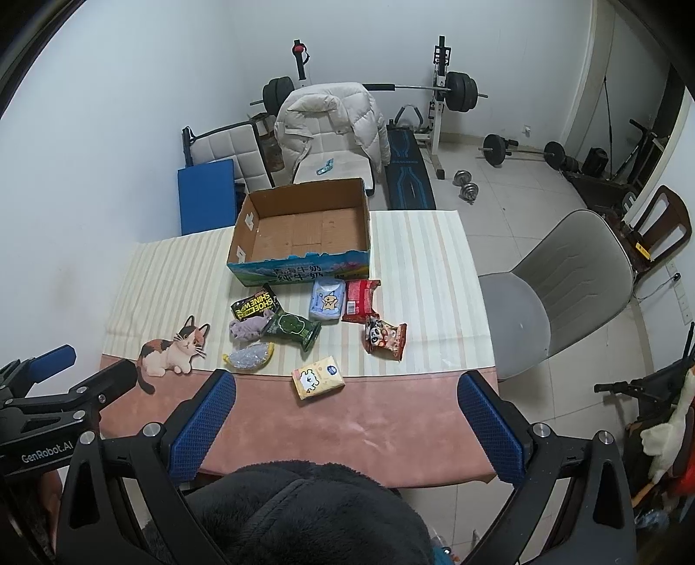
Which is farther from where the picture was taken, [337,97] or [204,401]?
[337,97]

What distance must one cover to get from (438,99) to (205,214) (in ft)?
5.616

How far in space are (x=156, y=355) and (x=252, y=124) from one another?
101.4 cm

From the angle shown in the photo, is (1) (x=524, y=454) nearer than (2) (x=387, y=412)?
Yes

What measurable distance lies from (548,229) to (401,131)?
4.431 feet

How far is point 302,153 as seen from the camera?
1.349m

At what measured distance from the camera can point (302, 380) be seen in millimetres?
505

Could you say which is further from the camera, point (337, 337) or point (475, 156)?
point (475, 156)

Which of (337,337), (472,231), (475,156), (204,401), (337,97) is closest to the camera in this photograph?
(204,401)

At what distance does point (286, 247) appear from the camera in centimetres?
70.3

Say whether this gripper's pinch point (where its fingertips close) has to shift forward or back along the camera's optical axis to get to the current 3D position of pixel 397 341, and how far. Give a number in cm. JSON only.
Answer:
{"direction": "forward", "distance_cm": 39.8}

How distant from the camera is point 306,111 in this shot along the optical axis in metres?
1.160

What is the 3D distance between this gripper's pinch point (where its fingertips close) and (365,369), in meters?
0.427

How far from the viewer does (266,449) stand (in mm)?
474

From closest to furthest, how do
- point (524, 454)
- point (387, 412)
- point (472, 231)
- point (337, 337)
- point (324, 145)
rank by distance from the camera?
point (524, 454)
point (387, 412)
point (337, 337)
point (324, 145)
point (472, 231)

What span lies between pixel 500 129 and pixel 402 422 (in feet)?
8.535

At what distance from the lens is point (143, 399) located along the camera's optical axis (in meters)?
0.534

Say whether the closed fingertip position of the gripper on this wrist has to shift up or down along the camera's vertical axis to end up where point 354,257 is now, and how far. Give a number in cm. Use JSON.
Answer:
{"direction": "up", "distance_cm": 12.0}

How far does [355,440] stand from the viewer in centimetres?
47.4

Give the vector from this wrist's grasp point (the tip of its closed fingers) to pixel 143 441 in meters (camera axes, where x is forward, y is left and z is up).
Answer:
(-0.067, 0.071, -0.013)

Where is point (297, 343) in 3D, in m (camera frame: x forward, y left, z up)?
(0.578, 0.106, -0.105)

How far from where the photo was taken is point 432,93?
1573mm

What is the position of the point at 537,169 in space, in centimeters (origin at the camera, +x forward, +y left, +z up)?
(184.2, -181.9, 120.5)

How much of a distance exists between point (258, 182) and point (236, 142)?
0.246m

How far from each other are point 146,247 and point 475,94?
203.3cm

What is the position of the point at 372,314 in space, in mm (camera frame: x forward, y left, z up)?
(572, -56, -40)

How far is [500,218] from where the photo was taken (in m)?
1.572
